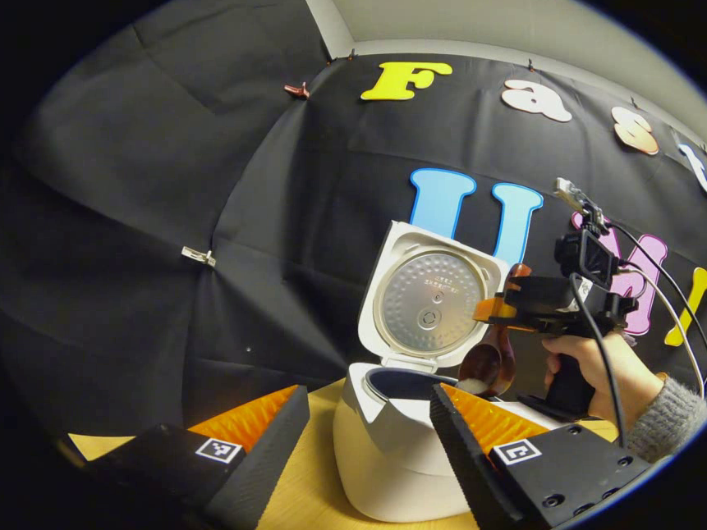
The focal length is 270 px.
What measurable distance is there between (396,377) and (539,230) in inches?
18.76

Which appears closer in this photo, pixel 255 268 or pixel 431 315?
pixel 431 315

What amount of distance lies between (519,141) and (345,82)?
68.7 centimetres

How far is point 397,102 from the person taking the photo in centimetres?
68.4

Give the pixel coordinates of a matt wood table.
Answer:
(323, 503)

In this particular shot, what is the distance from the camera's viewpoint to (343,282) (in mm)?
666

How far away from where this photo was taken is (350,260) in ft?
2.165

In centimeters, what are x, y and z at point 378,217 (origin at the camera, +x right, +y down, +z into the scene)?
(6.2, -13.2, 63.4)

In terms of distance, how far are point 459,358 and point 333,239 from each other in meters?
0.443

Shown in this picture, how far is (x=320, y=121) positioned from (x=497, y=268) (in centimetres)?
74.4

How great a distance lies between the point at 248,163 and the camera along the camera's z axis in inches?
26.22

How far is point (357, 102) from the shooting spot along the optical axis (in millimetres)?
729

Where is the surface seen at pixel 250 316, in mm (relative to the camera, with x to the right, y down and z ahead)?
(-285, 157, 668)

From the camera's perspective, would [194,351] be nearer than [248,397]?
Yes

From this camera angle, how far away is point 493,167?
54.2 centimetres

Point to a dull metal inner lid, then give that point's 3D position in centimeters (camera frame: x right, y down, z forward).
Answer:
(431, 302), at (13.2, 7.2, 42.7)

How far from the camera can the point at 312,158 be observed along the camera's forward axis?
0.726 metres

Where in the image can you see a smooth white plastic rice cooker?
(388, 454)

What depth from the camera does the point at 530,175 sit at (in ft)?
1.653

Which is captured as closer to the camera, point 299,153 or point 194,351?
point 194,351
